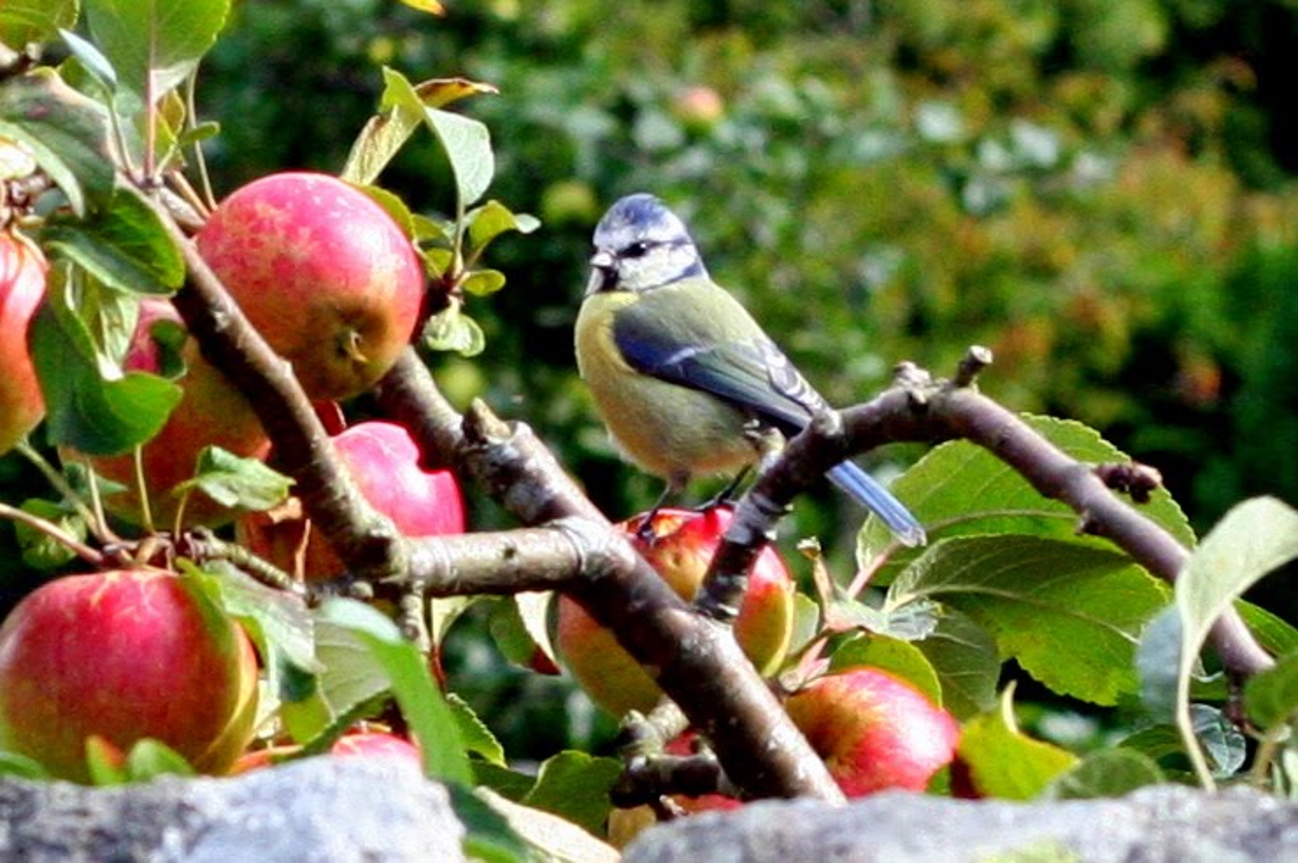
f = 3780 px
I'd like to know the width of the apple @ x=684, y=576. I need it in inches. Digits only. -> 2.3
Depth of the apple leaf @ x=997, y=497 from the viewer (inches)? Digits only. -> 37.1
